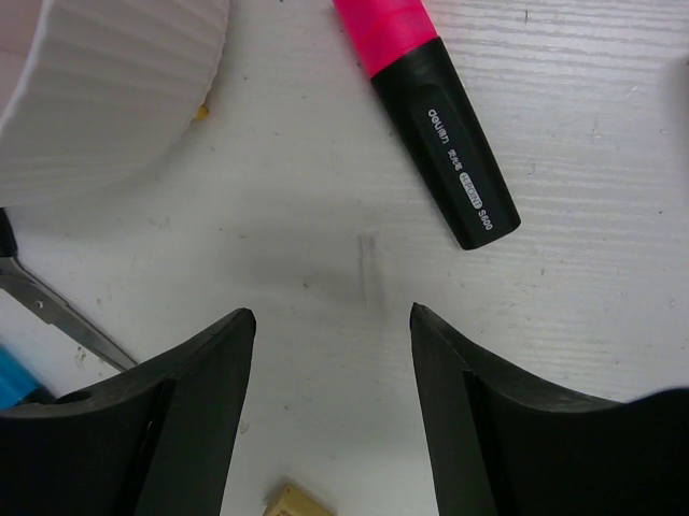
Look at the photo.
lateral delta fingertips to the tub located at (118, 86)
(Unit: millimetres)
51 left
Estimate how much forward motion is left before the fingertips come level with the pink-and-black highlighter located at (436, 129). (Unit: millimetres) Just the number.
49
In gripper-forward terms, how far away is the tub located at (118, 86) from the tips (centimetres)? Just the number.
1.9
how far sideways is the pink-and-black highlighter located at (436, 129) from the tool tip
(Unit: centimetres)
3.7 right
